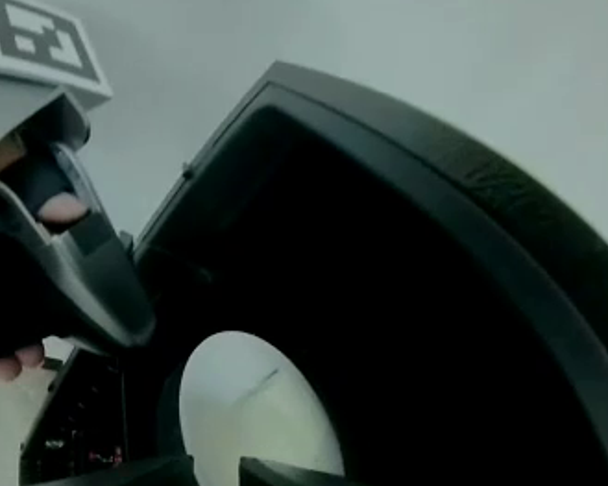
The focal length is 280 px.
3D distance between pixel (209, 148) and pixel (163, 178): 38.6 centimetres
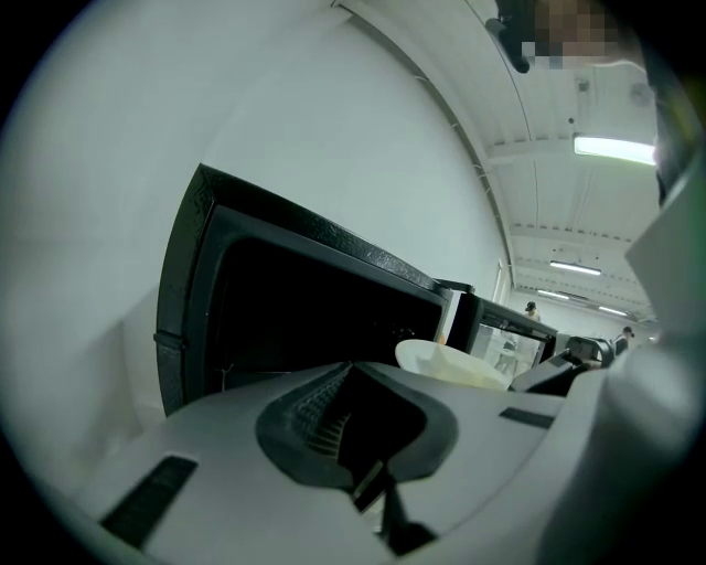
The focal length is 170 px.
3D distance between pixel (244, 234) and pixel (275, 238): 2.0 centimetres
